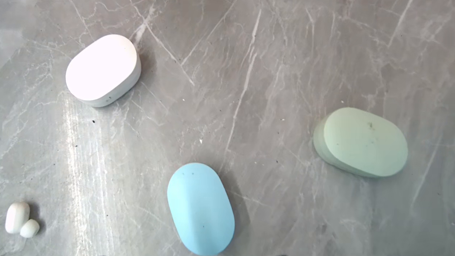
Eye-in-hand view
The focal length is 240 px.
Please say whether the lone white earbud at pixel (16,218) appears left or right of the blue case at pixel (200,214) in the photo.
left

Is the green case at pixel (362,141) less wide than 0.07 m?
yes

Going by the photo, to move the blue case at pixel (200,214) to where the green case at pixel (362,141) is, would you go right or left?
right

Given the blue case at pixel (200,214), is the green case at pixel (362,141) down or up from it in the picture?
up

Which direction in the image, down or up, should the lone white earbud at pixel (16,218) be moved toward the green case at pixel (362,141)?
up

